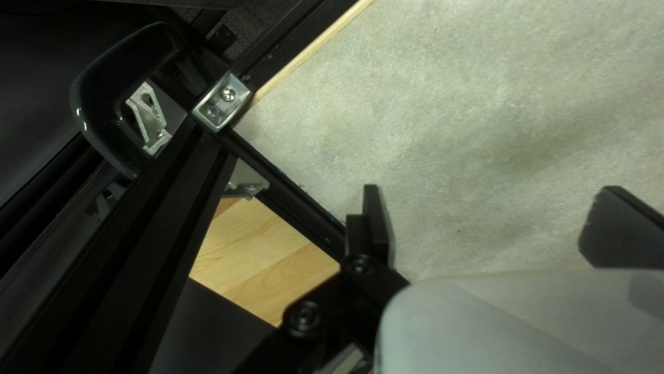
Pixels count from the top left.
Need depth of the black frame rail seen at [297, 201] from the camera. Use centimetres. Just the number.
27.1
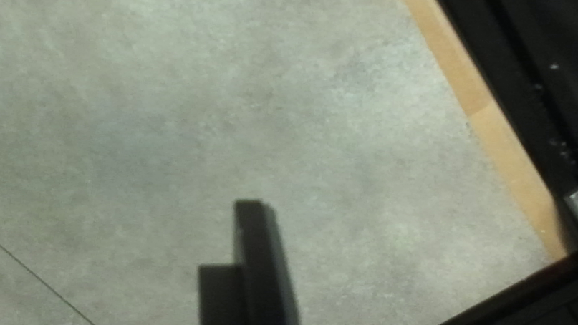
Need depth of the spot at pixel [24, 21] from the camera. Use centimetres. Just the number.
23.3
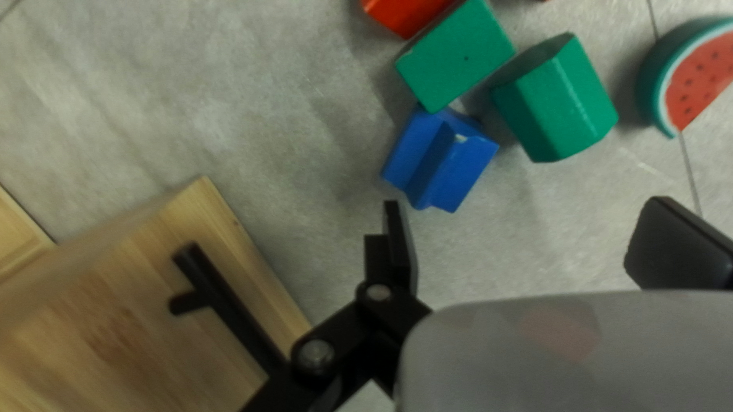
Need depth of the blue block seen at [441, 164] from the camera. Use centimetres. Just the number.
17.9
